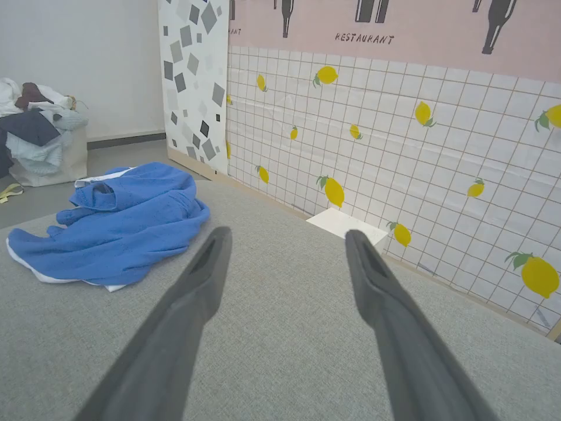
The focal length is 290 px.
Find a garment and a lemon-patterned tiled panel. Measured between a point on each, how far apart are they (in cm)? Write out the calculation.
Garment: at (114, 225), depth ≈ 32.7 cm
Lemon-patterned tiled panel: at (430, 146), depth ≈ 75.3 cm
Difference in the image plane ≈ 61.2 cm
Depth difference = 75.3 − 32.7 = 42.6 cm
Straight-line distance = √(difference in the image plane² + depth difference²) = √(61.2² + 42.6²) = 74.6 cm
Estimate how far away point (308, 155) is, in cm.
102.4
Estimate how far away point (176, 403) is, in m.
0.062
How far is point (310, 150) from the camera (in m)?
1.014
